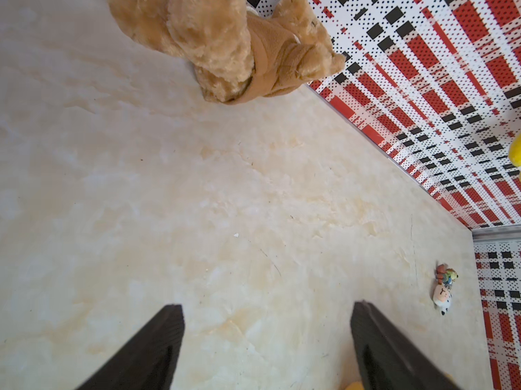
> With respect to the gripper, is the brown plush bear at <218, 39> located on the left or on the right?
Left.
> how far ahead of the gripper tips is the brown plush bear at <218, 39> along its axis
15.8 cm.
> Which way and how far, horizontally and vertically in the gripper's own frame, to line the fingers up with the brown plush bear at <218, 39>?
3.9 cm to the left; 10.0 cm up.
